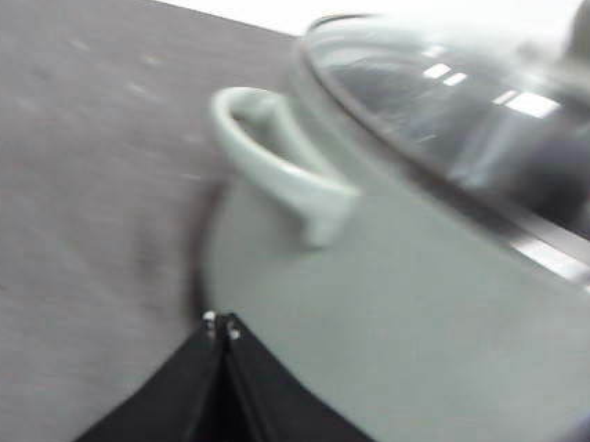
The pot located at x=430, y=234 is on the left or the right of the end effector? right
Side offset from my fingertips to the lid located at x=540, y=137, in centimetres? 16.6cm to the right
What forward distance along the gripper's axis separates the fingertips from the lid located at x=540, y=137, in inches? approximately 8.1in
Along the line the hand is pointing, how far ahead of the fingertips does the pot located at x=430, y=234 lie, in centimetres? approximately 5.9cm
